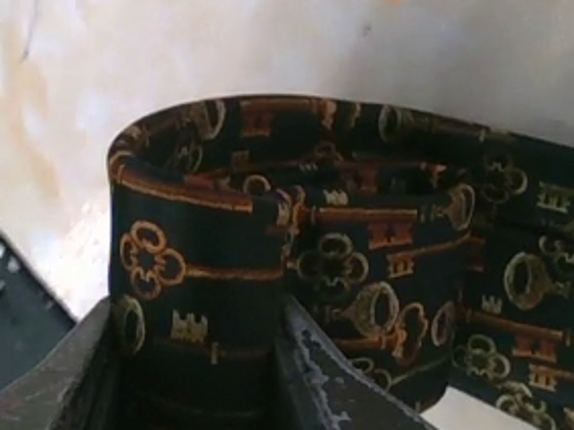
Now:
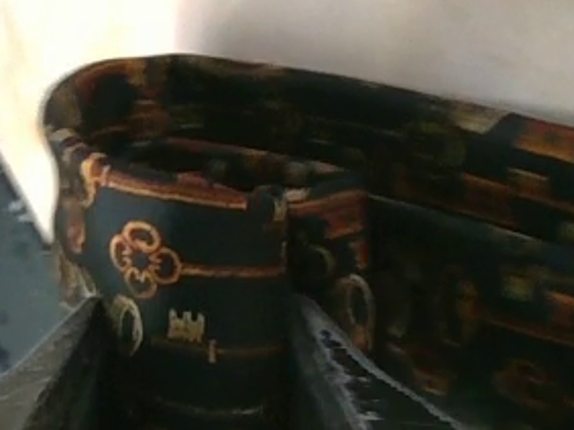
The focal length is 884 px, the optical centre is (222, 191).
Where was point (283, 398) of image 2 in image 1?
moved
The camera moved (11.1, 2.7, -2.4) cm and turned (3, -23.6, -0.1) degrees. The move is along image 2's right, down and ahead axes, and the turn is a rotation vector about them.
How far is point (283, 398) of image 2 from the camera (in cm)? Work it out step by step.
Same point in image 1: it moved, so can't triangulate
Estimated depth ≈ 12.3 cm
